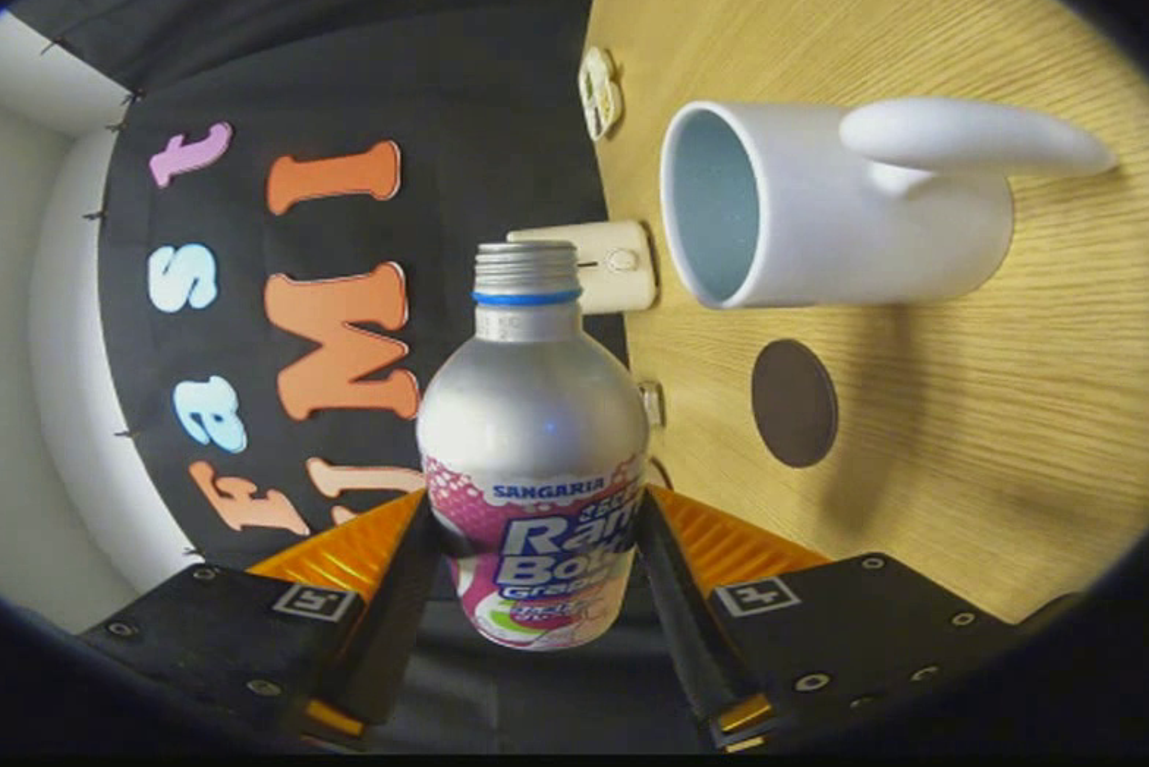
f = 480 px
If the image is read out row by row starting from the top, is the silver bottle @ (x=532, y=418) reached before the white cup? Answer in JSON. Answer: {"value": "no"}
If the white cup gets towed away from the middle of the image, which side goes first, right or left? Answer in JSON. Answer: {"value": "right"}
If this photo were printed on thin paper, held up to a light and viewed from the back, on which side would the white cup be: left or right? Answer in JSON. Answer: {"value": "left"}
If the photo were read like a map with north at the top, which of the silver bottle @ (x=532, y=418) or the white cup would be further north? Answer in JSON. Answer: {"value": "the white cup"}
